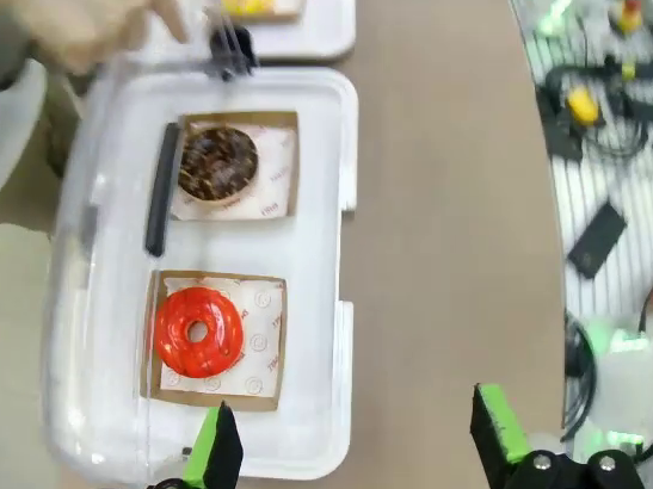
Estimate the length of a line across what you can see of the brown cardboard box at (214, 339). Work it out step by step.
True span ≈ 14.3 cm
Opposite edges: (145, 334), (284, 346)
Span in the image = sqrt((284 - 145)^2 + (346 - 334)^2) = 140 px
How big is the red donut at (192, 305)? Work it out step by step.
True span ≈ 8.6 cm
Opposite edges: (199, 288), (199, 377)
Span in the image = 377 - 288 = 89 px
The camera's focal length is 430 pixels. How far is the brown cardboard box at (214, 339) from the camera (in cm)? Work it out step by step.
Depth = focal length * true span / span in the image = 430 * 14.3 / 140 = 43.9 cm
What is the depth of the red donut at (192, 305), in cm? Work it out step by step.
Depth = focal length * true span / span in the image = 430 * 8.6 / 89 = 41.6 cm
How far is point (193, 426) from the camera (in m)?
0.399
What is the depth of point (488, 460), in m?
0.108
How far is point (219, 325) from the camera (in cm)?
40.3
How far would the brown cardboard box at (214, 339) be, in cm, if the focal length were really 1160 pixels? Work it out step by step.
Depth = focal length * true span / span in the image = 1160 * 14.3 / 140 = 118.5 cm
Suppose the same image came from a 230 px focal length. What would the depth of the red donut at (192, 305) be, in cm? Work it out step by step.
Depth = focal length * true span / span in the image = 230 * 8.6 / 89 = 22.2 cm
